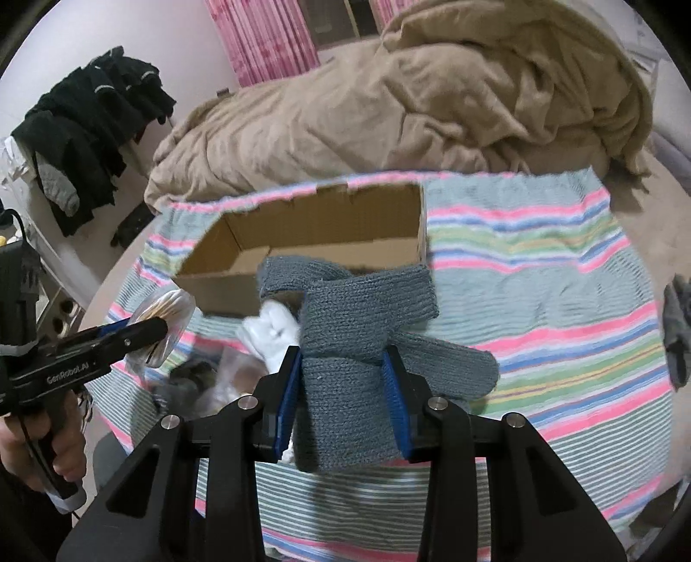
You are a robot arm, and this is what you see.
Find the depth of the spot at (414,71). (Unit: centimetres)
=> 29.2 cm
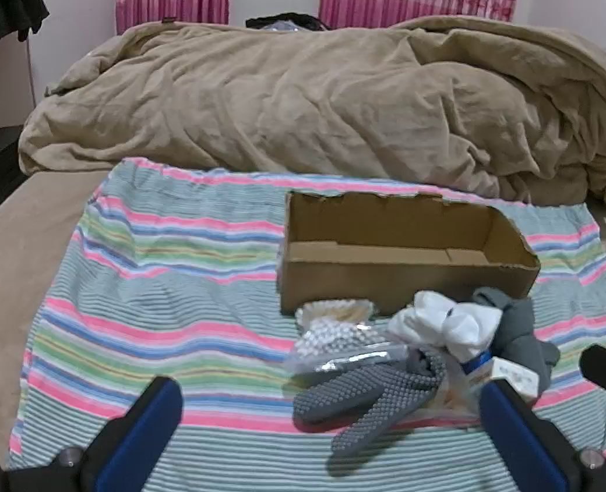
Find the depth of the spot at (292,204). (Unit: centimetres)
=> 38.2 cm
